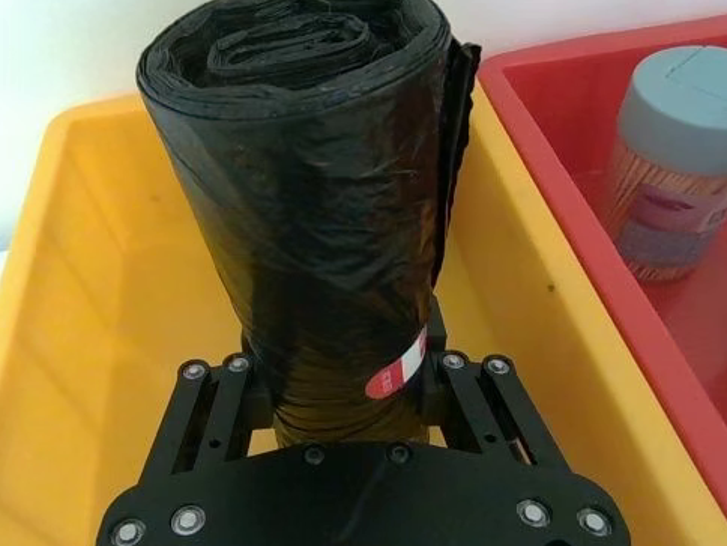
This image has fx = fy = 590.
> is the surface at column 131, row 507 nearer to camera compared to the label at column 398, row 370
Yes
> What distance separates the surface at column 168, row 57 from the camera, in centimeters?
9.6 centimeters
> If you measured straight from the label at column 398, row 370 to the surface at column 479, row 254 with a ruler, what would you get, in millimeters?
114 millimeters
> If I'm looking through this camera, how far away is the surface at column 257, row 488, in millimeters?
106 millimeters
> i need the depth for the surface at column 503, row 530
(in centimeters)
9.9 centimeters
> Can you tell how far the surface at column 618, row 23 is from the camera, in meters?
0.266 meters
